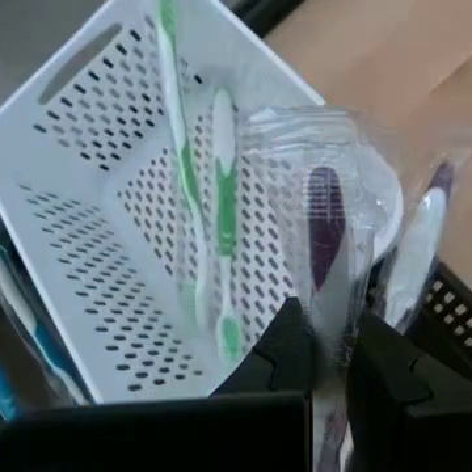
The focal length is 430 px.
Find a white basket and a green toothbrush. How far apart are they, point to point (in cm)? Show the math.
White basket: at (76, 151), depth ≈ 26.7 cm
Green toothbrush: at (227, 327), depth ≈ 24.0 cm
Gap in the image plane ≈ 14.4 cm
Depth gap = 26.7 - 24.0 = 2.7 cm
Total distance = sqrt(gap in the image plane^2 + depth gap^2) = sqrt(14.4^2 + 2.7^2) = 14.7 cm
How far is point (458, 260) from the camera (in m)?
0.22
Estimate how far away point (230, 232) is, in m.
0.26
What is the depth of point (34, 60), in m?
1.65
